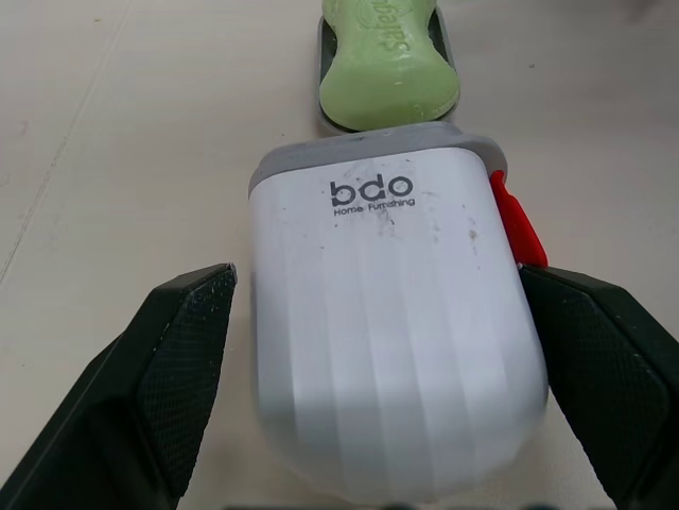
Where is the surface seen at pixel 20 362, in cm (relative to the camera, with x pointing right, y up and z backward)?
(-9.3, -3.3, -12.0)

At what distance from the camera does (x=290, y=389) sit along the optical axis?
7.5 cm

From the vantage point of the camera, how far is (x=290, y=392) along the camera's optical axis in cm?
7.4

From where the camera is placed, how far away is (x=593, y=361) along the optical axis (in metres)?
0.07

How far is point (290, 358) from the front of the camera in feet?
0.25

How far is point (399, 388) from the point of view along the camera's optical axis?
0.236 ft

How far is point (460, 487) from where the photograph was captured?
0.07m

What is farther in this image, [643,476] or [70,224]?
[70,224]

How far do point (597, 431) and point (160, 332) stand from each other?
75 mm

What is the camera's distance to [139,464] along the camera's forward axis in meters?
0.06

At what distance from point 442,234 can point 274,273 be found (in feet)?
0.12

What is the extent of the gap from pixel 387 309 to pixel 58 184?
0.482ft

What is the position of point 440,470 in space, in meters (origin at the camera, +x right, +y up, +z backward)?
(0.017, -0.038, -0.071)

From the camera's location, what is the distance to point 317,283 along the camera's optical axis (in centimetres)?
8.5

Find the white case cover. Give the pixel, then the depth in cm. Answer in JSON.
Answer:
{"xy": [386, 320], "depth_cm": 7.9}

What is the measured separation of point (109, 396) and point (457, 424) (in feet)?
0.18

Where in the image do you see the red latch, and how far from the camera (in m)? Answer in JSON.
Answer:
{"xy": [517, 222], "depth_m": 0.106}

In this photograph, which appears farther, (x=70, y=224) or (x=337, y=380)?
(x=70, y=224)
